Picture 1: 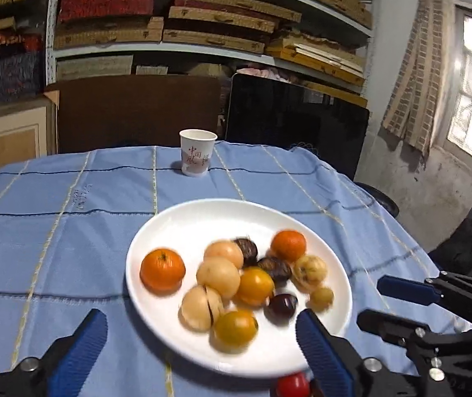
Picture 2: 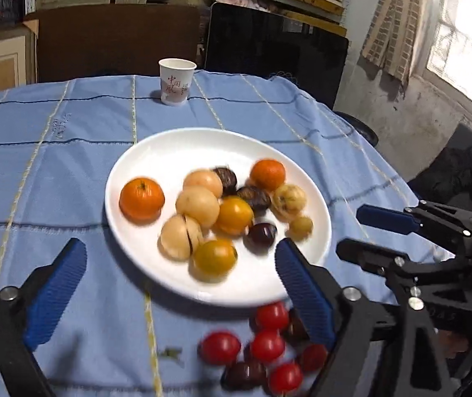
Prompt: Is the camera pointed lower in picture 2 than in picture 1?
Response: Yes

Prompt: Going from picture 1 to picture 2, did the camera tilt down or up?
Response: Down

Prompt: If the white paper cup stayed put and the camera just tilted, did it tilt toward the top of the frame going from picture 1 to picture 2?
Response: No

